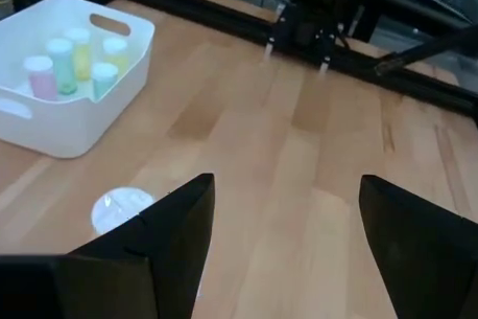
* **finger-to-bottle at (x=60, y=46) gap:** 372 millimeters
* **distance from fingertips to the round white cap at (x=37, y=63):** 348 millimeters
